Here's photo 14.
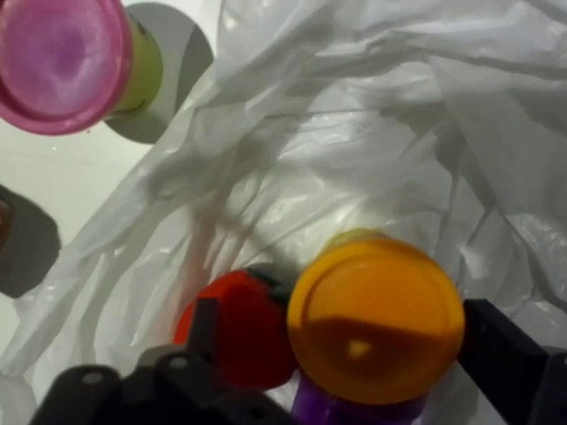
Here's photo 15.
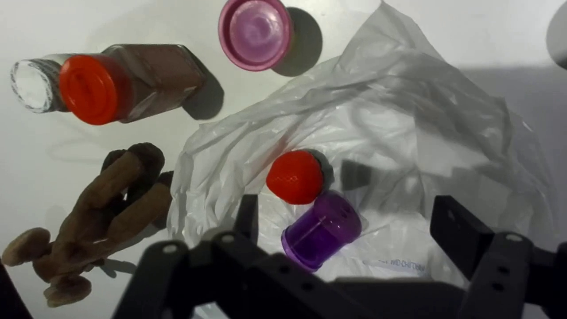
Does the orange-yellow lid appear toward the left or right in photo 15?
Left
